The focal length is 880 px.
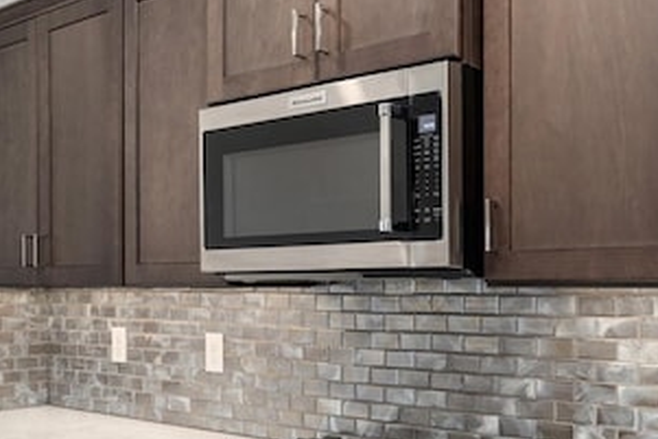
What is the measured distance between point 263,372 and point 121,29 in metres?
1.15

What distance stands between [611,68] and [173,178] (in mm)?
1346

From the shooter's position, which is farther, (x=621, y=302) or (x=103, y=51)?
(x=103, y=51)

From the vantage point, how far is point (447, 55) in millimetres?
1845

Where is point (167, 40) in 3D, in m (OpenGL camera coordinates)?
(-0.47, 0.52, -2.63)

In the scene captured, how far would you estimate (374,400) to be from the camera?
239cm

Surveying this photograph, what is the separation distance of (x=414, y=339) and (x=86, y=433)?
1.22 metres

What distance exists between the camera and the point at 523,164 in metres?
1.80

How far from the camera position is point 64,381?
3446 millimetres

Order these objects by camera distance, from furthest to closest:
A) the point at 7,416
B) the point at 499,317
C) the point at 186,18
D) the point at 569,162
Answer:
the point at 7,416
the point at 186,18
the point at 499,317
the point at 569,162

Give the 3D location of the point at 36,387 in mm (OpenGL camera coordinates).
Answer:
(-1164, -672, -3475)

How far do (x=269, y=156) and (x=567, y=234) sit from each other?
2.51ft

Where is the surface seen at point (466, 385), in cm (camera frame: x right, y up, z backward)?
(35, -42, -219)

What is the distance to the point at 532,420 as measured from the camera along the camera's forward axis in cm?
207

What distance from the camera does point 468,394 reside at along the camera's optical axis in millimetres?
2189

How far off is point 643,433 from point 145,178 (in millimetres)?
1583

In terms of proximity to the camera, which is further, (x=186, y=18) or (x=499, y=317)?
(x=186, y=18)

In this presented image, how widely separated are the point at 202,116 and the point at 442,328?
2.72ft

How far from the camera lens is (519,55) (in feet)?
5.99

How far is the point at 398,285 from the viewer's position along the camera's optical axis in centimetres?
237

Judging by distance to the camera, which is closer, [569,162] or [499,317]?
[569,162]

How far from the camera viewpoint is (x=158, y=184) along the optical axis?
2628 millimetres

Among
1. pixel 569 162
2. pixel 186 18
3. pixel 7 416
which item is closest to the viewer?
pixel 569 162
